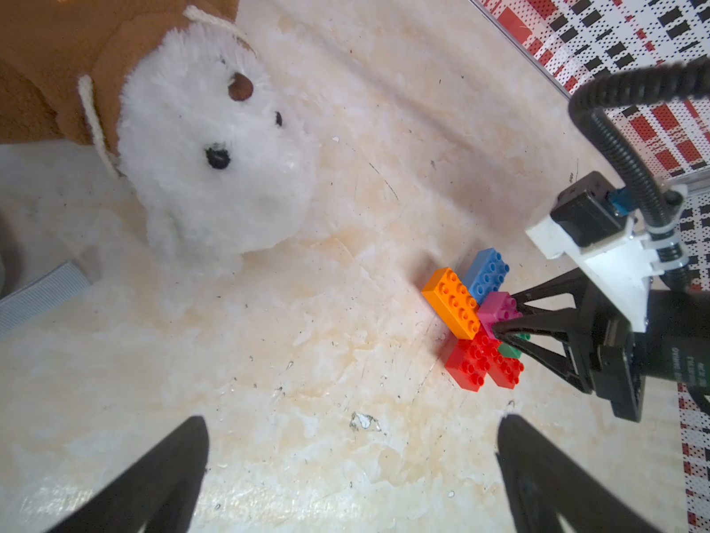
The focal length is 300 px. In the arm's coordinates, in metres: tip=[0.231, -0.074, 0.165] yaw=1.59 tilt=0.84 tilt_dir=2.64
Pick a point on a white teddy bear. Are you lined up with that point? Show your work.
White teddy bear: pixel (217, 161)
Where the gripper would land if lowered straight down: (253, 378)
Offset right in the image ≈ -0.043 m
Offset up in the image ≈ 0.113 m
Image right, in the arm's axes = (cos(yaw), sin(yaw)) = (cos(1.59), sin(1.59)) = (-0.019, 1.000)
Image up, in the arm's axes = (-sin(yaw), cos(yaw)) = (-1.000, -0.019)
Move = offset right · image right + offset up · image up = -0.043 · (-0.019, 1.000) + 0.113 · (-1.000, -0.019) = (-0.112, -0.045) m
Goal = tip + move = (0.231, -0.074) + (-0.112, -0.045) = (0.119, -0.119) m
Distance to move = √((-0.112)² + (-0.045)²) = 0.121 m
Lined up (within 0.02 m)? 0.121 ≥ 0.02, so no
